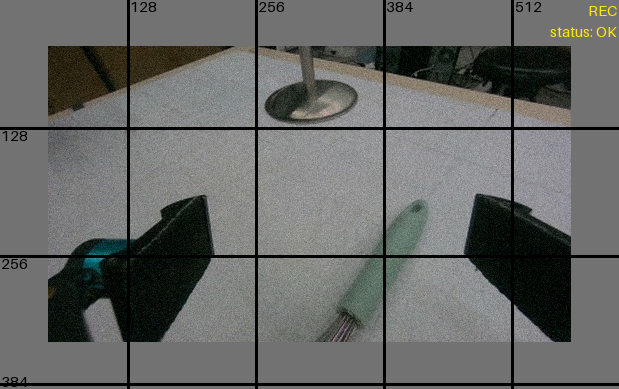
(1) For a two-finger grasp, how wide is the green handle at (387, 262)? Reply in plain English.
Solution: Maybe 22 mm.
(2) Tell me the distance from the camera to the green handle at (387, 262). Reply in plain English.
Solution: It's roughly 186 mm from the lens.
